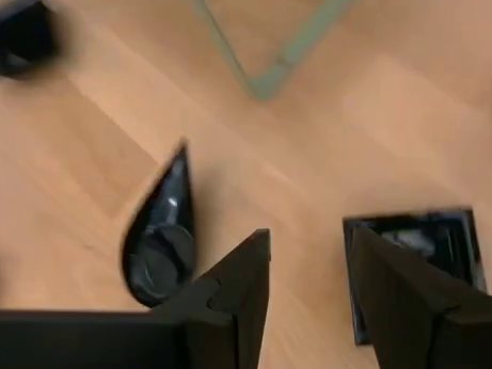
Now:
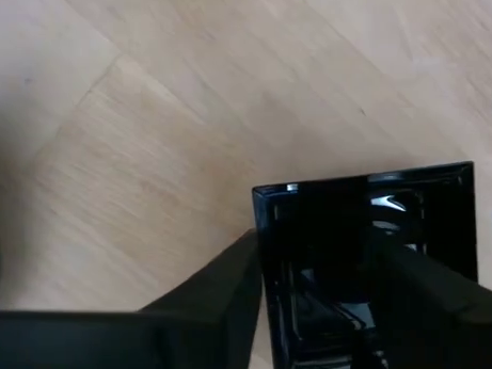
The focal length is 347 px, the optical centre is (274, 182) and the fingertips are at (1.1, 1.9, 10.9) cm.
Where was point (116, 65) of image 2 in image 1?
[261, 164]
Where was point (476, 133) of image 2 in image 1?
[468, 190]
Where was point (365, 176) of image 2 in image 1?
[407, 212]
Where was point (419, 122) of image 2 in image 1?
[431, 186]
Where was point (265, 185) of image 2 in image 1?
[352, 215]
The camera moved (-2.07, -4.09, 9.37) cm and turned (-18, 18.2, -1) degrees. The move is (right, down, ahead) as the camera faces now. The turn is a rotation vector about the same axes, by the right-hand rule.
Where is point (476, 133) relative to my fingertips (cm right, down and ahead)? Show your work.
In image 1: (468, 190)
Lens distortion: small
With the camera's turn undone = (468, 190) rotated by (18, -18.2, 1) degrees = (346, 85)
Shift in x = 346 - 476 = -130 px
Pixels from centre = 346 - 274 = 72 px
Depth = (focal length * move right - pixels from centre * move ahead) / shift = (347 * (-2.07) - 72 * 9.37) / (-130) = (-718.29 - 674.64) / (-130) = -1392.93 / (-130) = 10.7 cm
Right of the camera = (x - centre x) * depth / focal length = (476 - 274) * 10.7 / 347 = 6.2 cm
Down from the camera = (y - centre y) * depth / focal length = (133 - 182) * 10.7 / 347 = -1.5 cm
From the fingertips = (right, down, depth) - fingertips = (6.2, -1.5, 10.7) - (1.1, 1.9, 10.9) = (5.1, -3.4, -0.2) cm
Would the fingertips close on that exact spot? no
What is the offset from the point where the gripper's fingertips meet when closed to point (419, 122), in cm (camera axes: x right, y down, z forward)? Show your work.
In image 1: (431, 186)
Lens distortion: small
With the camera's turn undone = (431, 186) rotated by (18, -18.2, 1) degrees = (315, 79)
Shift in x = 315 - 419 = -104 px
Pixels from centre = 315 - 274 = 41 px
Depth = (focal length * move right - pixels from centre * move ahead) / shift = (347 * (-2.07) - 41 * 9.37) / (-104) = (-718.29 - 384.17) / (-104) = -1102.46 / (-104) = 10.6 cm
Right of the camera = (x - centre x) * depth / focal length = (419 - 274) * 10.6 / 347 = 4.4 cm
Down from the camera = (y - centre y) * depth / focal length = (122 - 182) * 10.6 / 347 = -1.8 cm
From the fingertips = (right, down, depth) - fingertips = (4.4, -1.8, 10.6) - (1.1, 1.9, 10.9) = (3.3, -3.7, -0.3) cm
Would the fingertips close on that exact spot? no
